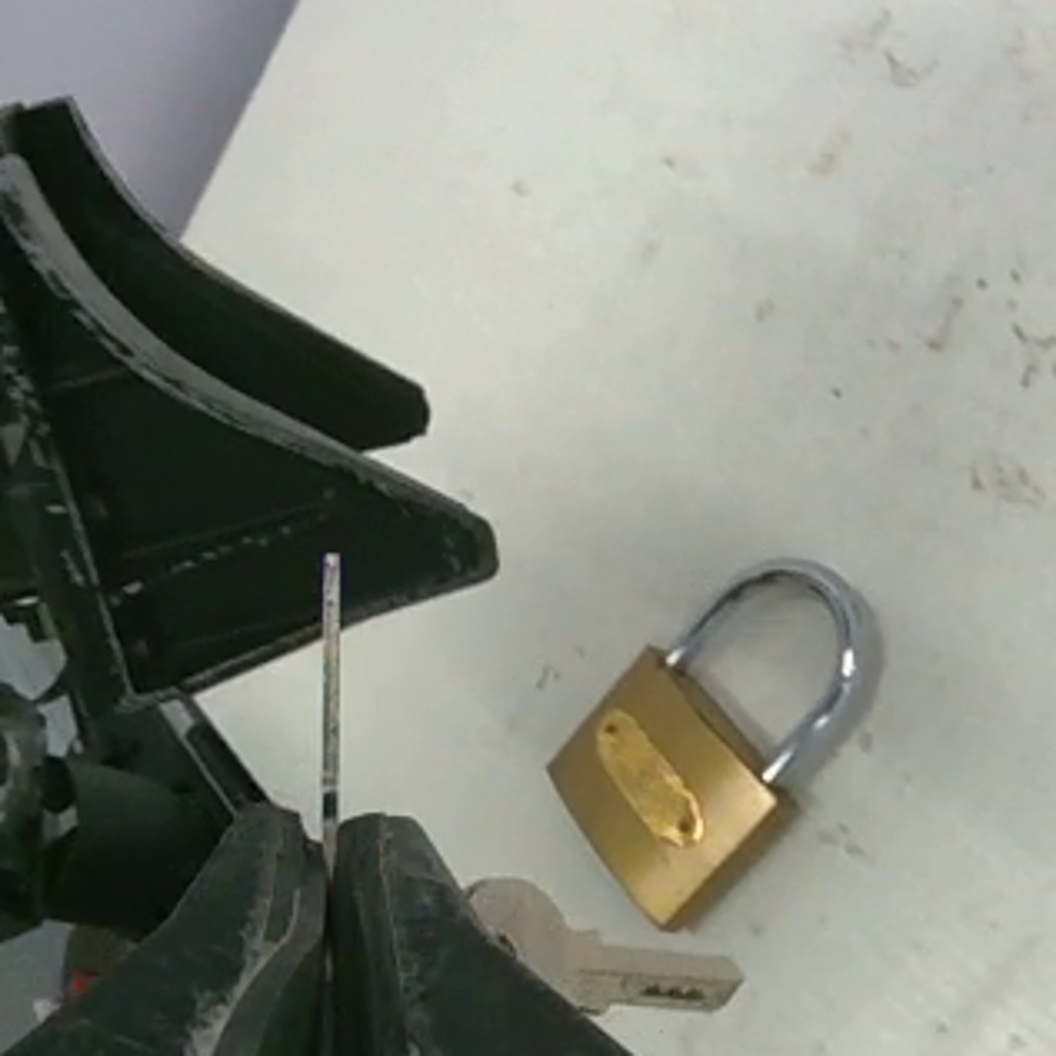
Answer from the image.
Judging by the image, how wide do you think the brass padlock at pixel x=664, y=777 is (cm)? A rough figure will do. It measures about 6 centimetres.
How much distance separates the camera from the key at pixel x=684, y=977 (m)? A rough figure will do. Its depth is about 0.38 metres.
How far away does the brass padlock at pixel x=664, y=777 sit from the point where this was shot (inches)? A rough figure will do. Approximately 16 inches.
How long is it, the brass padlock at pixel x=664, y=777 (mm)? I'd put the brass padlock at pixel x=664, y=777 at 100 millimetres.
